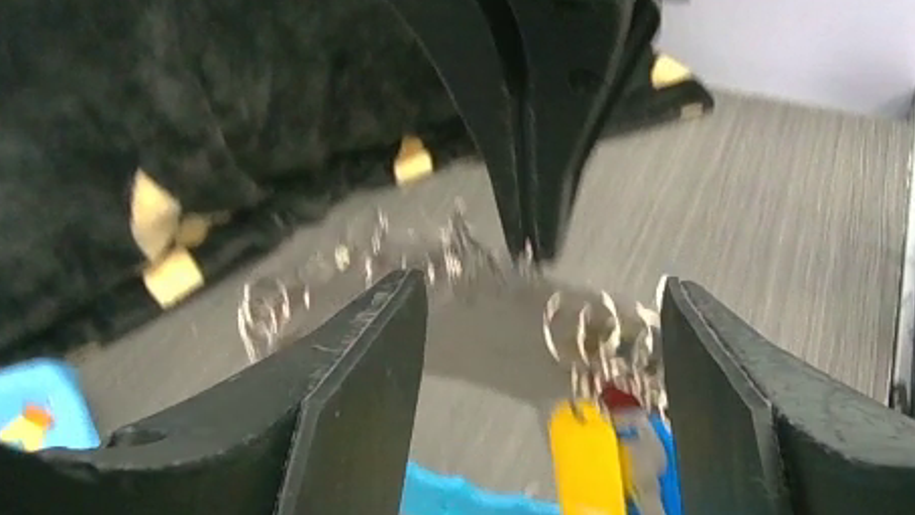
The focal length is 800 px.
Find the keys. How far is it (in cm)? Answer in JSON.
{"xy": [596, 469], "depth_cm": 23.8}
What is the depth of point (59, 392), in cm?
44.5
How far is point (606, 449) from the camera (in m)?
0.24
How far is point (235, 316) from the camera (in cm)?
53.8
